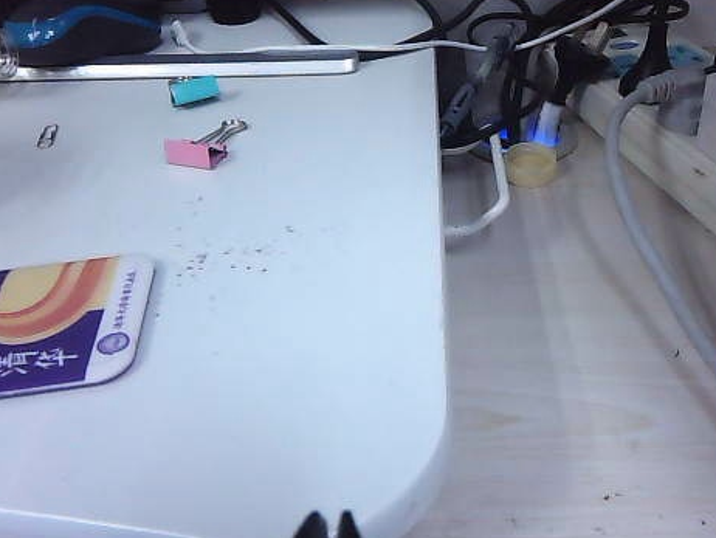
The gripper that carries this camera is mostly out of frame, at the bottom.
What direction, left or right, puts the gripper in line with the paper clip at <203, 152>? Left
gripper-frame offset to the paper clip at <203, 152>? 9.3 cm to the left; 5.9 cm down; 25.4 cm forward
